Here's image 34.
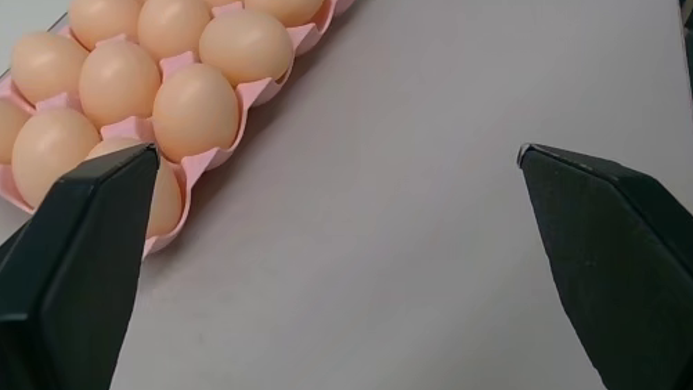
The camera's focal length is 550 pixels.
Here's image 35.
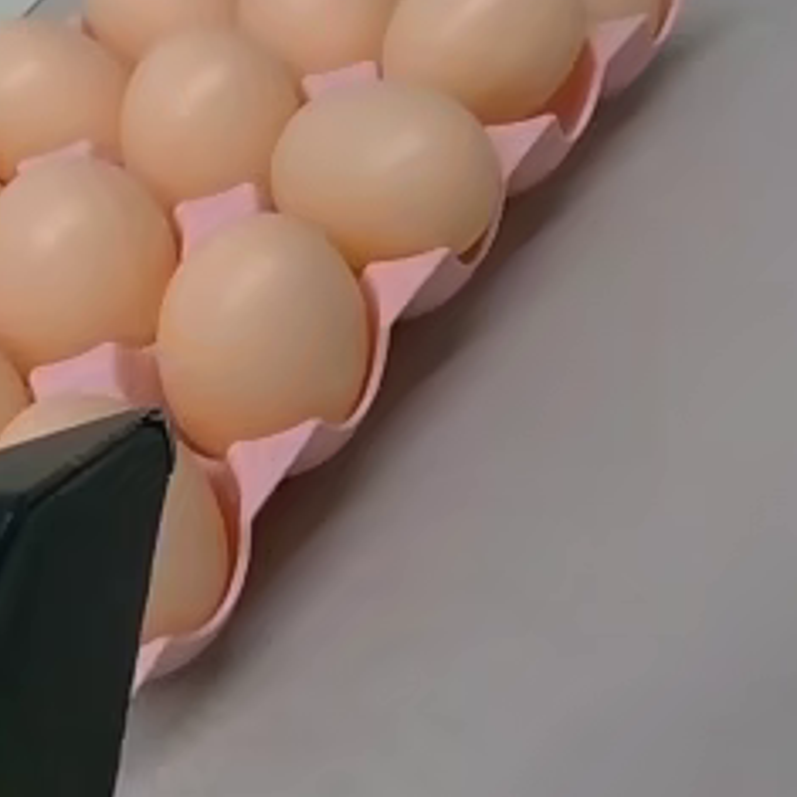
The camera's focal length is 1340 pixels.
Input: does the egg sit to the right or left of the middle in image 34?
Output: left
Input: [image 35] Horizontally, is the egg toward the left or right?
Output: left
